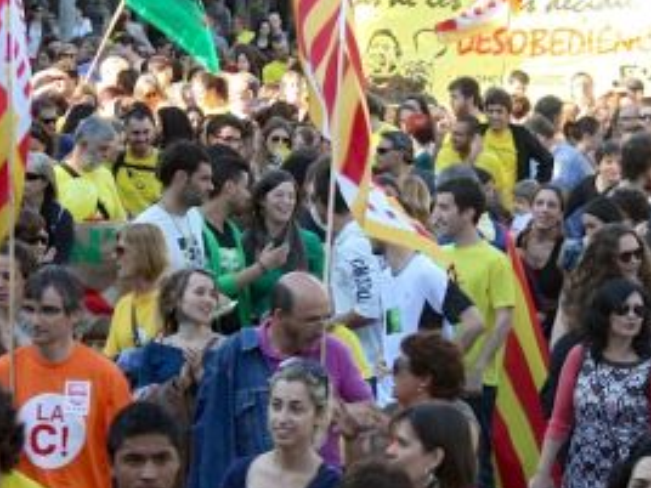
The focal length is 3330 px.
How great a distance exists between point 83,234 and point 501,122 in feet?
17.7

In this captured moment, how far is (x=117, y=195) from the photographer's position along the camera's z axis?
52.2 feet

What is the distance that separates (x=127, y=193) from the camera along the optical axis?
1682cm

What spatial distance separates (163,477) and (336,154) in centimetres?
478

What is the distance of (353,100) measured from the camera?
12573mm

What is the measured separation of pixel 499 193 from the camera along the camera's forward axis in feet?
57.2

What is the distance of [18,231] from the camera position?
43.9 feet

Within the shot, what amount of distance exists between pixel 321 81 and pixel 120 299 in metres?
1.72

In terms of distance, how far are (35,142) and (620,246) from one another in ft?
18.1

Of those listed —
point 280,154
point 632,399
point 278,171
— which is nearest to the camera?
point 632,399

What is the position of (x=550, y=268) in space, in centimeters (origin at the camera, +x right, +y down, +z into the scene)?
(100, 11, 1484)

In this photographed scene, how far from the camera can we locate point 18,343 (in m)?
10.4

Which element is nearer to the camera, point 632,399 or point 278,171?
point 632,399

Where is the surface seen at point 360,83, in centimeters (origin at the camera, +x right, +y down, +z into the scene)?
(13, -61, 1274)

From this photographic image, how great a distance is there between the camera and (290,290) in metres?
10.1

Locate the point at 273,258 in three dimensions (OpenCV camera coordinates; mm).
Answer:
(-207, 58, 13252)

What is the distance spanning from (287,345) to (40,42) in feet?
87.7

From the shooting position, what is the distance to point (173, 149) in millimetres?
13483

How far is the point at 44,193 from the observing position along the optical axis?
1425 cm

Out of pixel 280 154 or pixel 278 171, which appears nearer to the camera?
pixel 278 171

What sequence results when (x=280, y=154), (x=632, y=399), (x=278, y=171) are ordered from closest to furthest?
1. (x=632, y=399)
2. (x=278, y=171)
3. (x=280, y=154)

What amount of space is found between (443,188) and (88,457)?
156 inches

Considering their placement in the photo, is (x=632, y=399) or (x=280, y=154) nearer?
(x=632, y=399)
